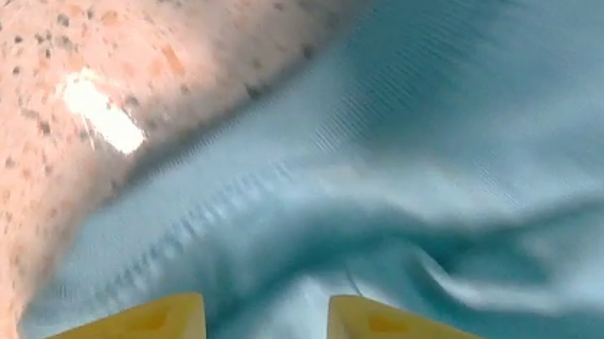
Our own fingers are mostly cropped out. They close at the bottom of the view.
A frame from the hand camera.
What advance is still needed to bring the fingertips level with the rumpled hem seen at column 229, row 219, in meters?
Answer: 0.048 meters from the fingertips.
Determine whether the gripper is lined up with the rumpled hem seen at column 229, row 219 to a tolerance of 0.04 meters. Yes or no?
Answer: yes
